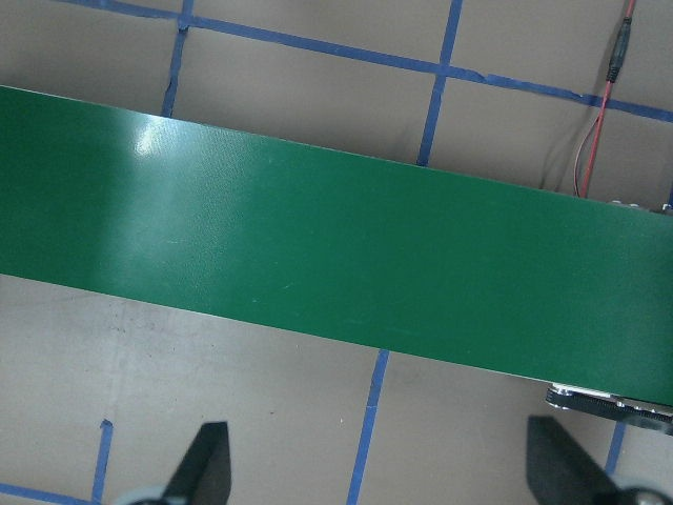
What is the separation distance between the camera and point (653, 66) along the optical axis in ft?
1.460

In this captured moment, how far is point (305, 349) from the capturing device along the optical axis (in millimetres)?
468

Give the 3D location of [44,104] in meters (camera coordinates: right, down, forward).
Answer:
(-0.233, -0.117, 0.386)

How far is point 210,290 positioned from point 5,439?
0.938ft

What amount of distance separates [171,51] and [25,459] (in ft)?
1.380

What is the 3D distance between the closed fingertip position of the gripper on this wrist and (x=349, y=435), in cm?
33.4

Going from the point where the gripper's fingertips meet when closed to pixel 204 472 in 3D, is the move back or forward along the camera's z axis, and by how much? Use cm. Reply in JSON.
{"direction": "back", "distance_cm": 4.1}

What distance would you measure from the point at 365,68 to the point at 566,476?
0.400 m

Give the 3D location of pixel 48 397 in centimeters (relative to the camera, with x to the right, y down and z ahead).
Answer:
(-28.2, 14.1, 47.5)

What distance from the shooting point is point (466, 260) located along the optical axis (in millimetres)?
388

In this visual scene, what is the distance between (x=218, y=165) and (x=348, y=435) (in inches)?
11.02

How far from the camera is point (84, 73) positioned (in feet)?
1.488

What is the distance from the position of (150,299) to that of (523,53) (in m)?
0.391

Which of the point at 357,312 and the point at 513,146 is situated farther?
the point at 513,146

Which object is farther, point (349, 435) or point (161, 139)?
point (349, 435)

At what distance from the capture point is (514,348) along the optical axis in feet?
1.284

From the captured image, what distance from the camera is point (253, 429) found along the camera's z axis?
0.474 metres

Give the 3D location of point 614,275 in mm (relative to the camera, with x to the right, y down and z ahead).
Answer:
(219, 18, 387)

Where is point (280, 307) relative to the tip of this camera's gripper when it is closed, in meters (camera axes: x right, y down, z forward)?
(-0.059, -0.013, 0.232)

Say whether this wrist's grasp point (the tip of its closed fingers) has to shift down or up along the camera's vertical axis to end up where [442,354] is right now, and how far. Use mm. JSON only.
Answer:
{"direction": "down", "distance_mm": 24}

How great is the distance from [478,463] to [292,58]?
0.422 meters

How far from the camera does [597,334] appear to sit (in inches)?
15.38

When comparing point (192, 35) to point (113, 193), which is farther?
point (192, 35)

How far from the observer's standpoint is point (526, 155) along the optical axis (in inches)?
17.80

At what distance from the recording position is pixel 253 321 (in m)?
0.394
